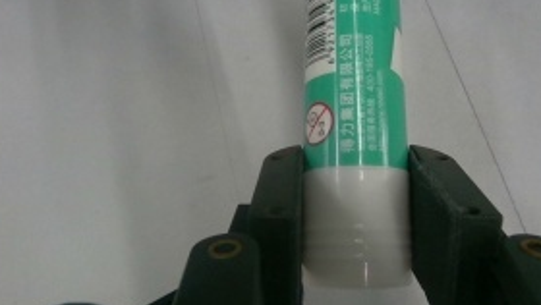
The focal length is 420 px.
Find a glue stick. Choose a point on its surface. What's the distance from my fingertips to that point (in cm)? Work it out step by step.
Where the fingertips would meet: at (351, 182), depth ≈ 11.2 cm
Glue stick: at (356, 180), depth ≈ 7.6 cm
Ahead = object depth - fingertip depth = 7.6 - 11.2 = -3.6 cm
Right of the fingertips ≈ -0.2 cm
Down from the fingertips ≈ -0.2 cm
Straight-line distance = sqrt(ahead^2 + right^2 + down^2) = sqrt((-3.6)^2 + (-0.2)^2 + (-0.2)^2) = 3.6 cm
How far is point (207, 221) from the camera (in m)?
0.155
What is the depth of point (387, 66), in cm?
8.3
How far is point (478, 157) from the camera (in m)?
0.148
